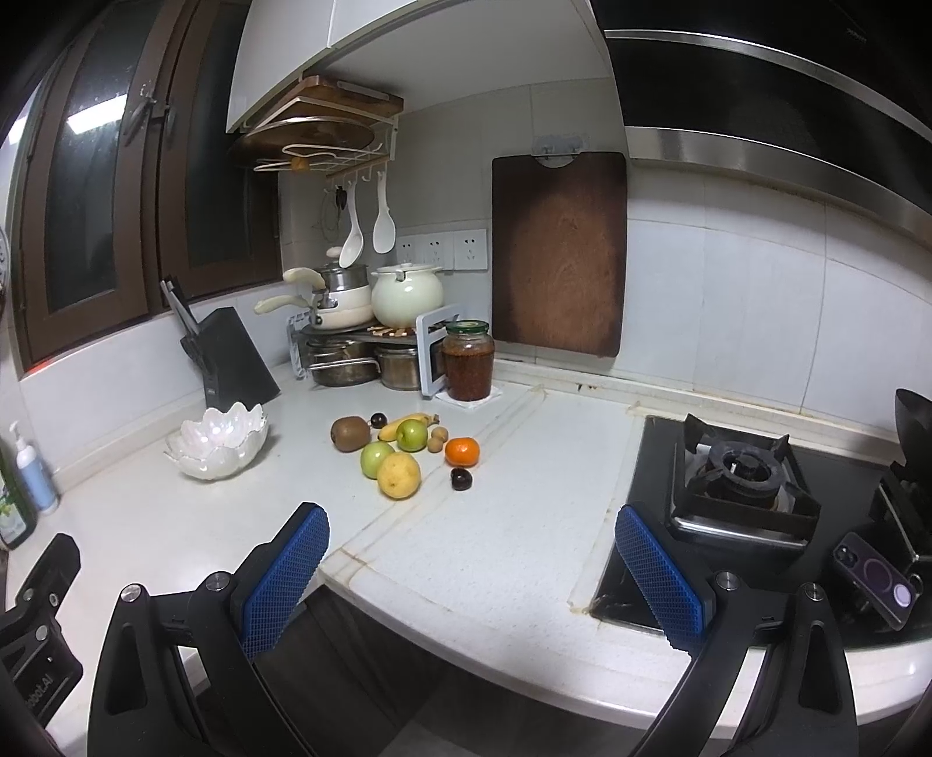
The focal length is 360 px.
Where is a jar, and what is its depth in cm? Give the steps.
Pixel: (467, 348)
Edges: (468, 320), (468, 401)
Span in pixels = 401 − 320 = 81 px
Real span ≈ 15.4 cm
Distance = focal length × real span / span in pixels = 360 × 15.4 / 81 = 68.4 cm
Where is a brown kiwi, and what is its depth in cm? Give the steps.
Pixel: (350, 432)
Edges: (350, 416), (350, 452)
Span in pixels = 452 − 416 = 36 px
Real span ≈ 5.5 cm
Distance = focal length × real span / span in pixels = 360 × 5.5 / 36 = 55.0 cm
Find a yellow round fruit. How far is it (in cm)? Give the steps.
Pixel: (399, 471)
Edges: (399, 452), (399, 499)
Span in pixels = 499 − 452 = 47 px
Real span ≈ 5.7 cm
Distance = focal length × real span / span in pixels = 360 × 5.7 / 47 = 43.7 cm
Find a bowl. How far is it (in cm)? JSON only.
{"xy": [196, 448], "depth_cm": 49.2}
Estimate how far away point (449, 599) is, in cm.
29.4
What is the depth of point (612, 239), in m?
0.559
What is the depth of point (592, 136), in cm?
51.3
